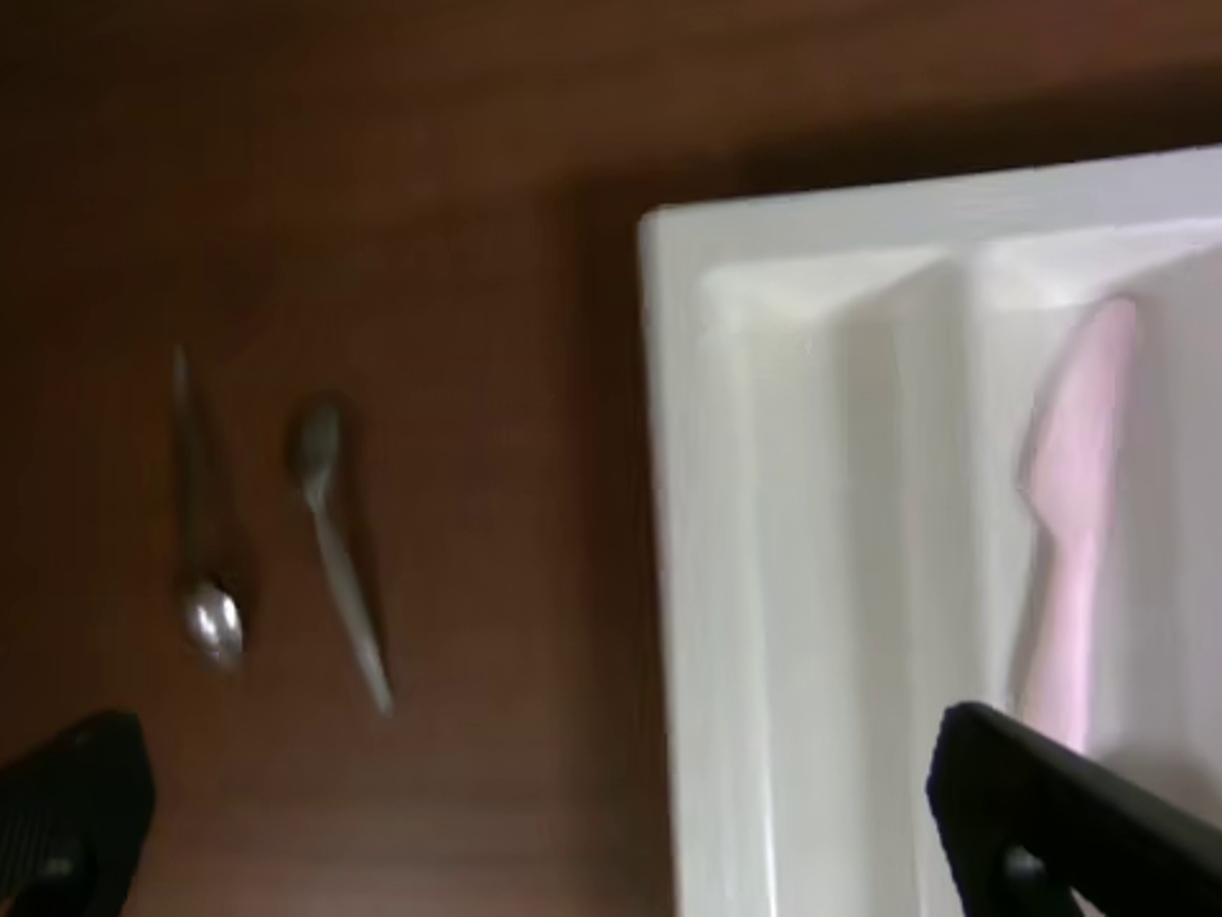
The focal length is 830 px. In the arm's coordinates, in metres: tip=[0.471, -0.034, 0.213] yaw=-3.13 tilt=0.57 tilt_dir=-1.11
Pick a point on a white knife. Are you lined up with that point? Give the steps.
White knife: at (1073, 520)
Spot straight below the gripper: (688, 595)
Offset right in the picture: about 0.123 m
Offset up in the picture: about 0.025 m
Picture right, in the arm's axes = (cos(yaw), sin(yaw)) = (cos(-3.13), sin(-3.13)) = (-1.000, -0.012)
Picture up, in the arm's axes = (-sin(yaw), cos(yaw)) = (0.012, -1.000)
Move = offset right * picture right + offset up * picture up = 0.123 * (-1.000, -0.012) + 0.025 * (0.012, -1.000) = (-0.123, -0.026) m
Target = tip + move = (0.471, -0.034) + (-0.123, -0.026) = (0.348, -0.060) m
Length of the move = sqrt((-0.123)^2 + (-0.026)^2) = 0.126 m
Lined up (within 0.02 m)? 0.126 >= 0.02, so no
